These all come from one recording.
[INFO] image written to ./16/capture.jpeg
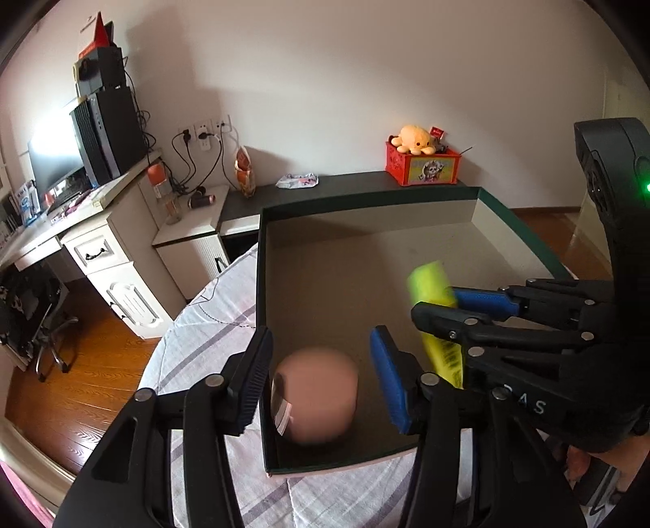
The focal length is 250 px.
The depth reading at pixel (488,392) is 6.3 cm.
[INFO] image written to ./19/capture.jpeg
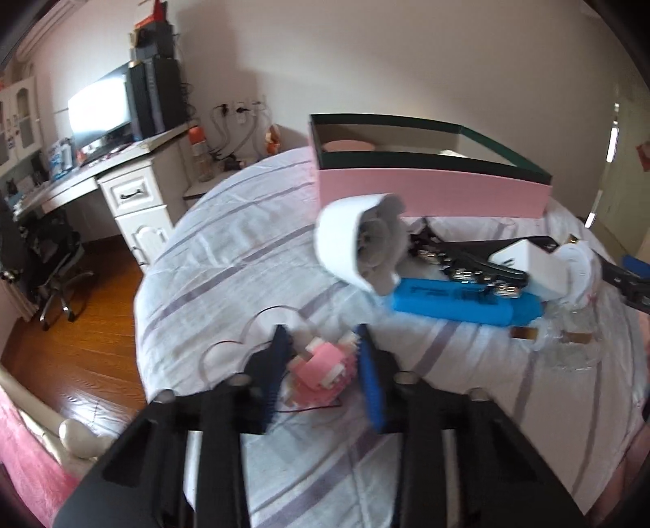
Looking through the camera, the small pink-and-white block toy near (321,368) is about 9.7 cm away.
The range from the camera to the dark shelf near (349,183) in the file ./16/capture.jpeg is 110.3 cm.
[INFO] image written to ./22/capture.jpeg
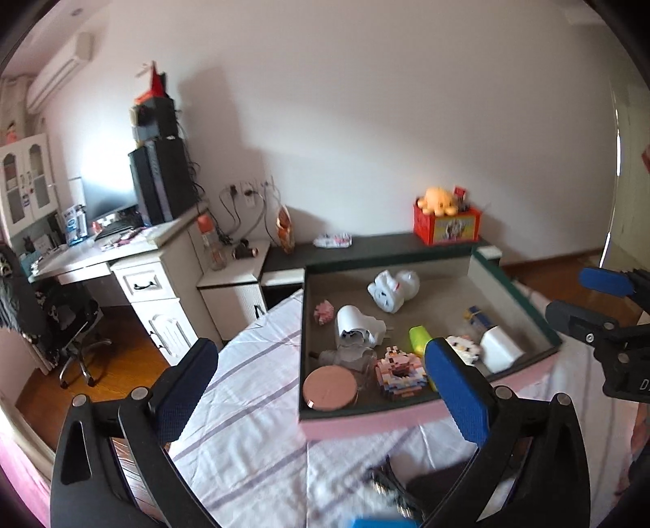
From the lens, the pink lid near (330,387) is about 18.9 cm away.
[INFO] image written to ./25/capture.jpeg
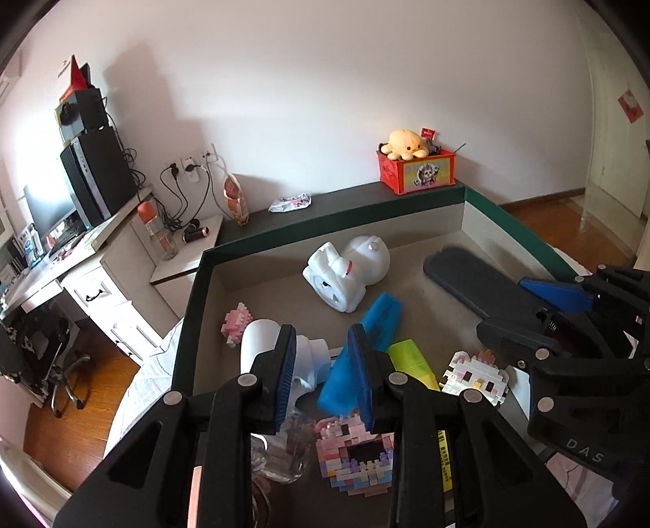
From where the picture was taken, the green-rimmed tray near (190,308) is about 16.6 cm away.
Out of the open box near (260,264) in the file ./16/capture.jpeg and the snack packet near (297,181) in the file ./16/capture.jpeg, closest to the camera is the open box.
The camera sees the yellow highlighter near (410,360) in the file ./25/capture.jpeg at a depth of 14.0 cm.
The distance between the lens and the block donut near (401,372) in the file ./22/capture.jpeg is 22.3 cm.
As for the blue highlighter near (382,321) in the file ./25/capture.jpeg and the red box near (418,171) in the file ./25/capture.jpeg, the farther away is the red box.
